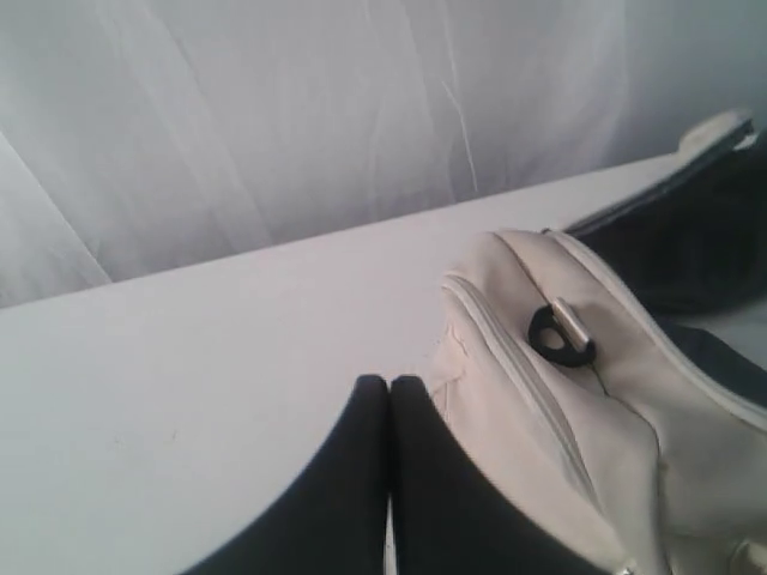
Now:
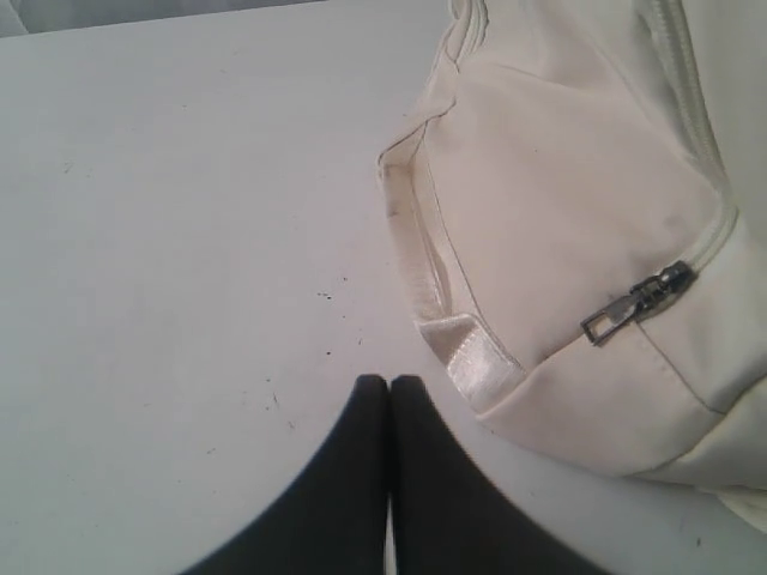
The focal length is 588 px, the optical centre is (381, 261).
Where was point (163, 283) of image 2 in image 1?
hidden
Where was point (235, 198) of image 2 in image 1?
[303, 458]
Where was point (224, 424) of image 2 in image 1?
out of view
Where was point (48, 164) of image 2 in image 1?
[152, 433]
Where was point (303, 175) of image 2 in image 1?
hidden
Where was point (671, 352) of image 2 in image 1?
out of view
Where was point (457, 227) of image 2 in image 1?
hidden
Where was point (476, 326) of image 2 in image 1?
out of view
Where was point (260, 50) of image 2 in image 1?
[298, 291]
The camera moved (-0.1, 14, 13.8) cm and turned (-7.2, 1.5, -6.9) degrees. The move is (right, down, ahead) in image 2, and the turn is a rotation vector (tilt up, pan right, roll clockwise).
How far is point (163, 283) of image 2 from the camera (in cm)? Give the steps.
Same point in image 1: hidden, so can't triangulate
Depth ≈ 34.0 cm
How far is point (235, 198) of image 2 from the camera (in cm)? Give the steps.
Same point in image 1: (303, 458)
Lens distortion: small
Corrected for the turn = (303, 458) rotated by (7.2, -1.5, 6.9) degrees = (272, 368)
Shift in y = 368 − 198 = 170 px
Pixels from centre = 368 − 261 = 107 px
Depth = (focal length × move down − pixels from centre × move ahead) / shift = (588 × 14 − 107 × 13.8) / 170 = (8232 − 1476.6) / 170 = 6755.4 / 170 = 39.7 cm
